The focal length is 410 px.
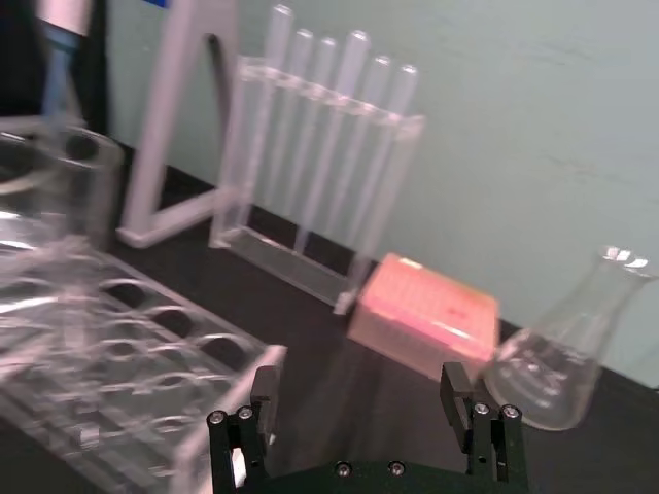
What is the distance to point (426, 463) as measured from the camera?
285mm

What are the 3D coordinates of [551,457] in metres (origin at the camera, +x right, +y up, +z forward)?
(0.176, -0.166, 0.318)

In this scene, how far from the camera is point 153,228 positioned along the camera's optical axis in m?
0.40

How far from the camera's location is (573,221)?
679mm

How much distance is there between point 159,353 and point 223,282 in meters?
0.13

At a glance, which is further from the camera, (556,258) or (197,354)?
(556,258)

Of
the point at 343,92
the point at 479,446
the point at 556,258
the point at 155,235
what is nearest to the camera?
the point at 479,446

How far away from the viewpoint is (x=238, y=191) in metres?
0.41

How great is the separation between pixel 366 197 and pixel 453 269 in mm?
498

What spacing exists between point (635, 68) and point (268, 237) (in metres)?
0.56

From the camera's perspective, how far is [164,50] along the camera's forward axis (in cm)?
33.8

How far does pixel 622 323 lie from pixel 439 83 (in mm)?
536

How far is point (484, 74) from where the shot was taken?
24.92 inches

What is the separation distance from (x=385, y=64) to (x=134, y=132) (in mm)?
827

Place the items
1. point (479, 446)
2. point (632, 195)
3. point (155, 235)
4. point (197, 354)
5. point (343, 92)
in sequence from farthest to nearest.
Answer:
point (632, 195), point (155, 235), point (343, 92), point (197, 354), point (479, 446)

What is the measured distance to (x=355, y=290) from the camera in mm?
413

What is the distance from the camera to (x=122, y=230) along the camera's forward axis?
0.39 metres

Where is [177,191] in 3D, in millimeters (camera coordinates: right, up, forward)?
(-190, 70, 508)

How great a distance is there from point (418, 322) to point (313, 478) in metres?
0.25

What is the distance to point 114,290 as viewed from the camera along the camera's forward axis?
1.057 ft

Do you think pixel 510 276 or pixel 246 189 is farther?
pixel 510 276

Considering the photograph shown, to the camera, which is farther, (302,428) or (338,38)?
(338,38)

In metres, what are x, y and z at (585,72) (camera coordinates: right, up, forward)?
(0.373, 0.255, 0.583)
